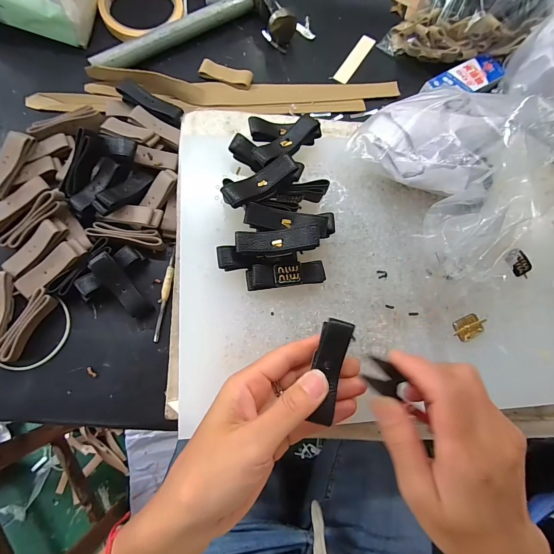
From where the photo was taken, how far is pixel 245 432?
17.1cm

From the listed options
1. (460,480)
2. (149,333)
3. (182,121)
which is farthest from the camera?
(182,121)

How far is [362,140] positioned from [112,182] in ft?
0.774

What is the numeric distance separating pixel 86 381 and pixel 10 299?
0.100 meters

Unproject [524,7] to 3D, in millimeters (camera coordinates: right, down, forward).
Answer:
(279, -303, 354)

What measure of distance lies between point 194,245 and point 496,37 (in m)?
0.437

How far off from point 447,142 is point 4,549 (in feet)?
3.869

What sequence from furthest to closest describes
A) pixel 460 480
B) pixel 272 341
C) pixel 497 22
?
1. pixel 497 22
2. pixel 272 341
3. pixel 460 480

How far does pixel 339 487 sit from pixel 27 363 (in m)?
0.373

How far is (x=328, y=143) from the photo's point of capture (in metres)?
0.304

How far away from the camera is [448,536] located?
173mm

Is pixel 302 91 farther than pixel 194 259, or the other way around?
pixel 302 91

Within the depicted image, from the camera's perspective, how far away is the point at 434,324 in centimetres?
27.4

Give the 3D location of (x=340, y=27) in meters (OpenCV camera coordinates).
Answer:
(0.082, -0.322, 0.407)

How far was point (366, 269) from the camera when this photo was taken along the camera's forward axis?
0.279 m

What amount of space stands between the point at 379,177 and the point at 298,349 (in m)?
0.189

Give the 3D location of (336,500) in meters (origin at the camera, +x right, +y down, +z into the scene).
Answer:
(0.074, 0.278, 0.391)

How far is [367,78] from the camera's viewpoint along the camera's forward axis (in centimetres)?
38.9

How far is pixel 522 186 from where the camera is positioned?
0.287 m

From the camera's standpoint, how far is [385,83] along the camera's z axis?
1.265 feet

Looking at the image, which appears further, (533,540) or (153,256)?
(153,256)

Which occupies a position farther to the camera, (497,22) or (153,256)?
(497,22)

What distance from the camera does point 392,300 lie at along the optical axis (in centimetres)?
27.5
